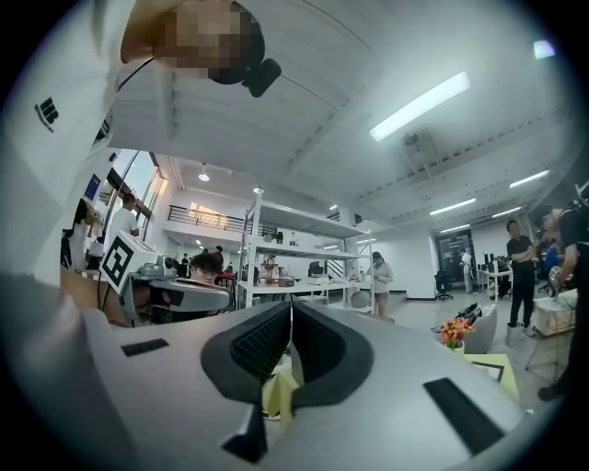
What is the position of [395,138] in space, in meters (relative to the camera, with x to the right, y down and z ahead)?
(1.513, -1.369, 1.531)

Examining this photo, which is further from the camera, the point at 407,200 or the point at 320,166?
the point at 407,200

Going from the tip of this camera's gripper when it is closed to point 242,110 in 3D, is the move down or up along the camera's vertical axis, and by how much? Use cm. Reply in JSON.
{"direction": "up", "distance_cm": 157.8}

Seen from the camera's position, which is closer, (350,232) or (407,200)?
(350,232)

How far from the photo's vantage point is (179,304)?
0.13 metres

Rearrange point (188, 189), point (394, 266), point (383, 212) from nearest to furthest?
point (383, 212) < point (394, 266) < point (188, 189)

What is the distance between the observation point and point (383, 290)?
209.3 cm

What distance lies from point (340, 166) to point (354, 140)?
24.89 inches

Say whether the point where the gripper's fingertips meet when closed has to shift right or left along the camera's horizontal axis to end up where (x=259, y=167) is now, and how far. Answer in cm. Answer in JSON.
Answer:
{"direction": "left", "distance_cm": 57.1}

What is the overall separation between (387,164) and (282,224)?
2186mm

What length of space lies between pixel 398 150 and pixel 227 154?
283.8 centimetres

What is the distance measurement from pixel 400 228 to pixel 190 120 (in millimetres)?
7003

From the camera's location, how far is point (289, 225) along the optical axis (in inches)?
84.91

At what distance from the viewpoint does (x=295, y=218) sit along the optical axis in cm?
181.6

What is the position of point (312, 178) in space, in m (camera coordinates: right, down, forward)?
(0.405, -1.098, 2.735)

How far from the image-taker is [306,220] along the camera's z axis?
1.86 meters

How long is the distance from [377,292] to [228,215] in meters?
7.61

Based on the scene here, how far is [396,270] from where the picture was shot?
4.95 metres

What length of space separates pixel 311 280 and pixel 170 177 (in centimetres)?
787.5

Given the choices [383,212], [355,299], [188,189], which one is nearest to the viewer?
[355,299]

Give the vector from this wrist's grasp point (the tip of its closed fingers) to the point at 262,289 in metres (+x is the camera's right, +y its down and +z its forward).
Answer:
(-0.273, 0.490, 1.103)

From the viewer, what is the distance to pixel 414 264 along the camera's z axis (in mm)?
4316

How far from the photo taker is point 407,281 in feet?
14.65

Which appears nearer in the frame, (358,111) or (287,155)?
(358,111)

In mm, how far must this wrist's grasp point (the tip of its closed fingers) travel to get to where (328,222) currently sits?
1849

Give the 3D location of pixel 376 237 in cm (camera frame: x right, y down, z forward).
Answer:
(396.3, 32.4, 591.9)

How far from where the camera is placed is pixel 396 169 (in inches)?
84.64
